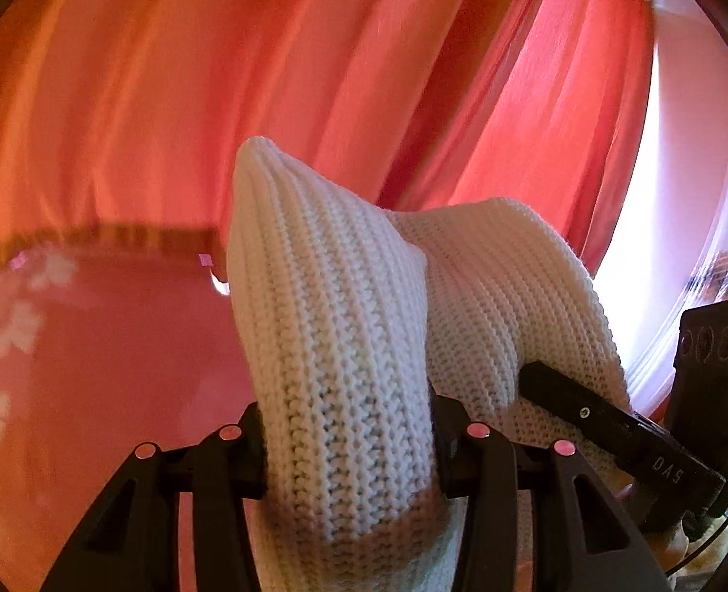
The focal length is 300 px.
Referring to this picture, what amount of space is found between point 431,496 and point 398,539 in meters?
0.016

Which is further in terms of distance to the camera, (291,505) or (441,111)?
(441,111)

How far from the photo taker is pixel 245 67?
1.054 feet

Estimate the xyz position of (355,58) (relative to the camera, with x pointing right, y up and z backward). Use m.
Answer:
(-0.009, 0.361, -0.356)

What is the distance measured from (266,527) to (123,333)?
0.398m

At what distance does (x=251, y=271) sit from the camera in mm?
95

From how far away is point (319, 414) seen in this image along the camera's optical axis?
74mm

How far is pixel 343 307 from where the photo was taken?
8.6 cm

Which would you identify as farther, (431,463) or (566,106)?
(566,106)

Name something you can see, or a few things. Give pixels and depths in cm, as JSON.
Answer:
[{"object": "orange pleated curtain", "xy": [158, 101], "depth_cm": 29.7}, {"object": "white ribbed knitted garment", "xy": [334, 350], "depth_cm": 8.1}]

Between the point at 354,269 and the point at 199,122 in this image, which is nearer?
the point at 354,269

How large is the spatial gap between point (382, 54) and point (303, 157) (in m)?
0.217

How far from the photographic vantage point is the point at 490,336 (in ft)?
0.414

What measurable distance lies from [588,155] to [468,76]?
1.425 feet

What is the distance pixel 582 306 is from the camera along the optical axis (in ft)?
0.364

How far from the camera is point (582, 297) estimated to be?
112 mm

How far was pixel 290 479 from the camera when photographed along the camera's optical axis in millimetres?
68

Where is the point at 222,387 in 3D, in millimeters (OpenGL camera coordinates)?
(-176, -115, -337)
